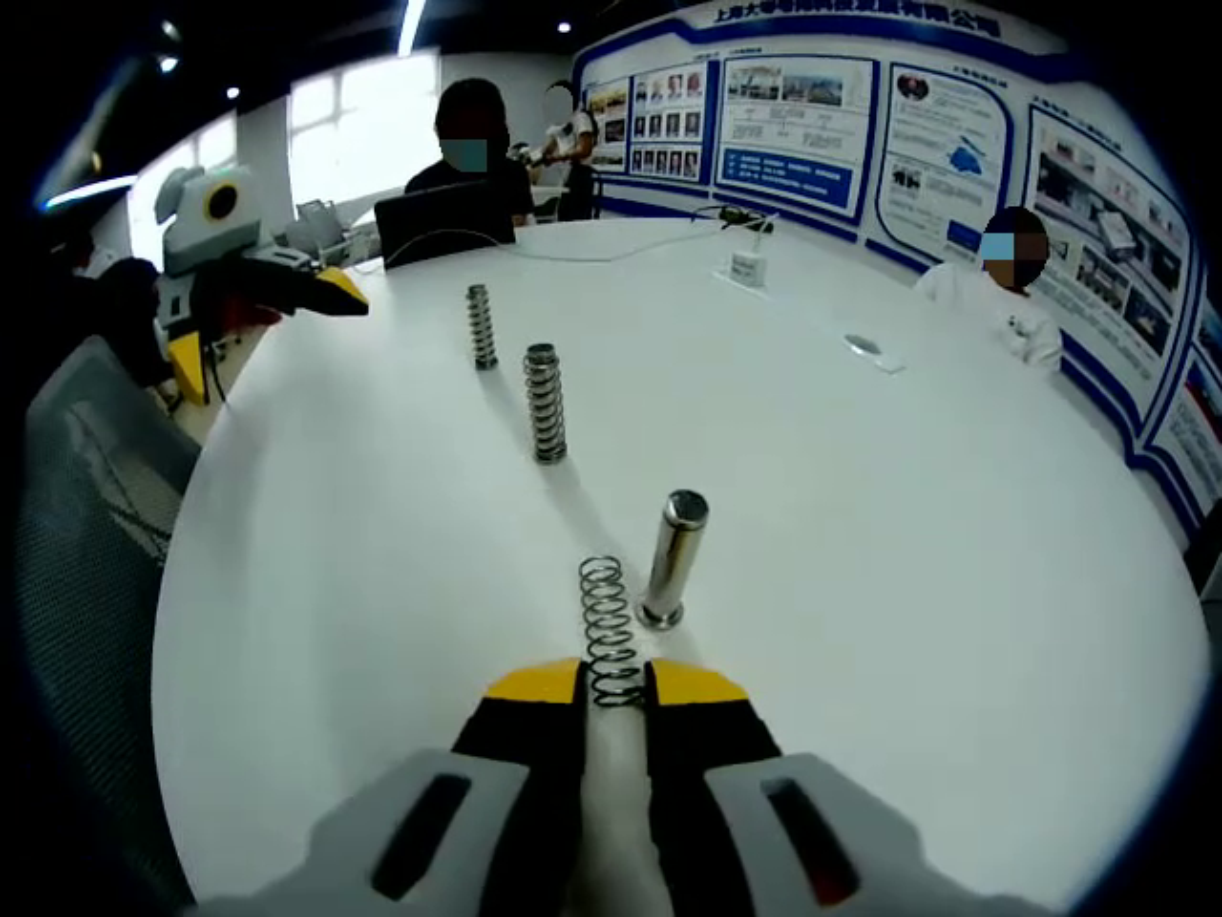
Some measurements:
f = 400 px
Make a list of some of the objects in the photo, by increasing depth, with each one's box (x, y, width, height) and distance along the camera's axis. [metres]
- metal pin with spring: [638, 491, 72, 139]; 0.097 m
- black laptop: [374, 181, 142, 88]; 0.489 m

